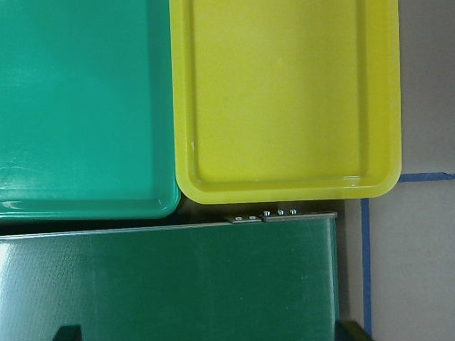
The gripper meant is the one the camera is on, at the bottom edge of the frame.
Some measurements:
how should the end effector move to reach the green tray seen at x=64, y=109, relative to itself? left: 14.5 cm / up: 11.5 cm / forward: 34.5 cm
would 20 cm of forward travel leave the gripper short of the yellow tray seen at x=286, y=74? yes
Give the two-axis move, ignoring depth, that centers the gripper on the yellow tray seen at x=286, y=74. right: 12.4 cm / up: 15.9 cm
